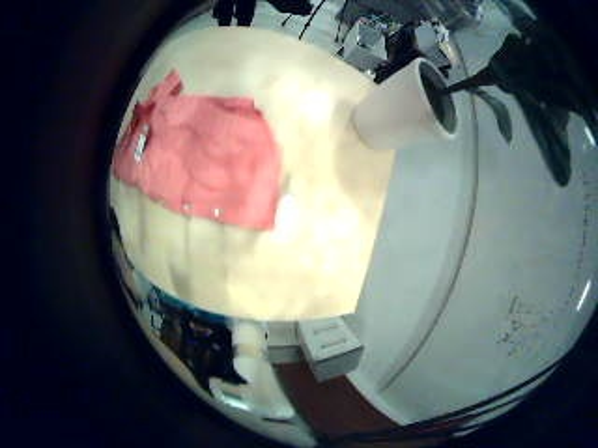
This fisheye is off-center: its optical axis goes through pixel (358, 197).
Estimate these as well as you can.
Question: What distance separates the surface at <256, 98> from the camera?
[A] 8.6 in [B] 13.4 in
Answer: A

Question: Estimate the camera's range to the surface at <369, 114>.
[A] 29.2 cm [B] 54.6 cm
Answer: A

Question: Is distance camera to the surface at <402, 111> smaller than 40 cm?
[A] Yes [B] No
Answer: A

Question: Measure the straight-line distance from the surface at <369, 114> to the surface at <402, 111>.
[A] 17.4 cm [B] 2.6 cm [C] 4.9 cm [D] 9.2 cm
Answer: D

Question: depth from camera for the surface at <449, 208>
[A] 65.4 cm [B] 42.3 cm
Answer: A

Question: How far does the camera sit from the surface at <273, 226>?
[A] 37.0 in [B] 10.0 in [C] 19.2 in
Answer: B

